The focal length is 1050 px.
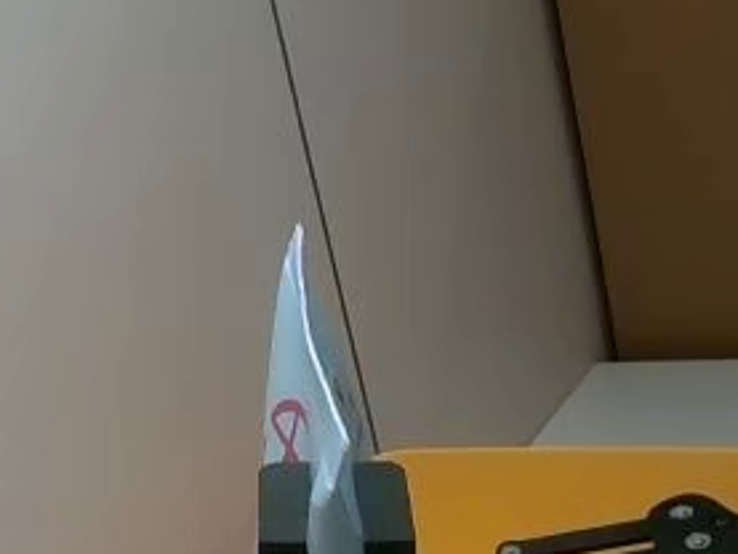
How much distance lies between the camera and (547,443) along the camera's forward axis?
2.991ft

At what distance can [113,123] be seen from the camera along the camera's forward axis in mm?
511

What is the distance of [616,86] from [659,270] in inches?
7.09

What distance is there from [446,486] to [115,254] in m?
0.27

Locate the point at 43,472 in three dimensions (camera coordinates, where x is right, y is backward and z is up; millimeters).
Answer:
(-145, -458, -88)

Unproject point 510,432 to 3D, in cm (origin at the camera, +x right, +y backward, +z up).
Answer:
(11.6, -88.2, -13.0)

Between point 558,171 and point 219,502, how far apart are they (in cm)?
56.2

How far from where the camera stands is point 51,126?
47.6cm

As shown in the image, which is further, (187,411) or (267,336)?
(267,336)

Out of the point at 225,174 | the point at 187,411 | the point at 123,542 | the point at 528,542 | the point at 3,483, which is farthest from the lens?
the point at 225,174

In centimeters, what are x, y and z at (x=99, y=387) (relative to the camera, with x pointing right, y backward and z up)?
(-12.8, -49.1, -5.3)

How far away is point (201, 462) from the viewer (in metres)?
0.55

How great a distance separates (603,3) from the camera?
975 mm

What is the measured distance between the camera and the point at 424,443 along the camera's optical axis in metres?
0.76

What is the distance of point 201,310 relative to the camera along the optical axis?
55.9 centimetres

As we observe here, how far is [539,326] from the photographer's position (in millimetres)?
949

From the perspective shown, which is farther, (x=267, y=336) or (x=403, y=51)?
(x=403, y=51)

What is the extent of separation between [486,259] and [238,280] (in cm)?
32.2

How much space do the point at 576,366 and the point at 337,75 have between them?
17.74 inches

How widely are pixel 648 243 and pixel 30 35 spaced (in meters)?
0.70

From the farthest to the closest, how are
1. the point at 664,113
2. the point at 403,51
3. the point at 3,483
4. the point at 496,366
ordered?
the point at 664,113
the point at 496,366
the point at 403,51
the point at 3,483

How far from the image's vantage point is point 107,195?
1.658 ft
